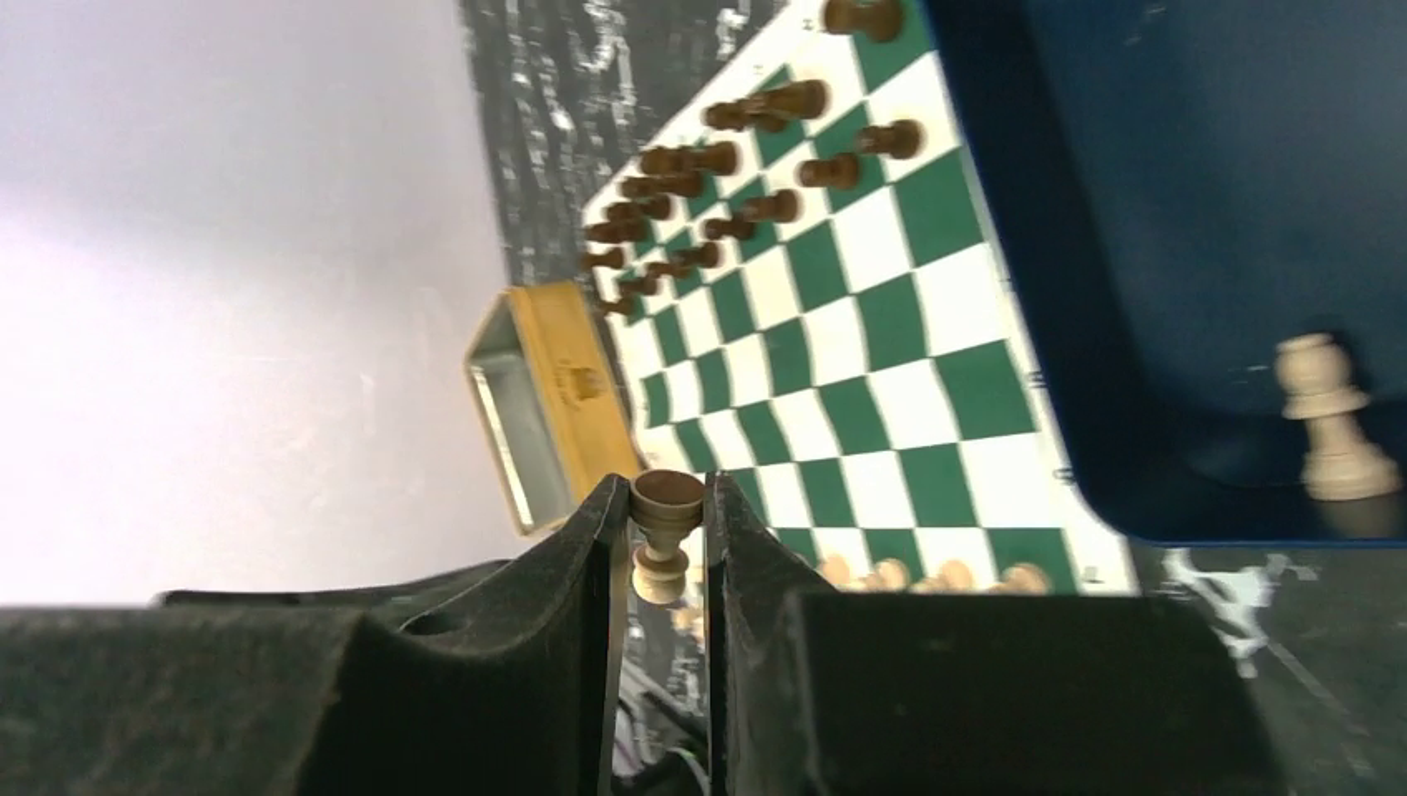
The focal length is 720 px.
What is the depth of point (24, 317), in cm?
54.0
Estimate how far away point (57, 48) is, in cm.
53.5
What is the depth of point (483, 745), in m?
0.055
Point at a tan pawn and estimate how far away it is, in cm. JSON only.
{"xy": [666, 493], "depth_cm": 14.7}
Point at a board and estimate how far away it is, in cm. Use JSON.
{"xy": [828, 365], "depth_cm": 35.1}
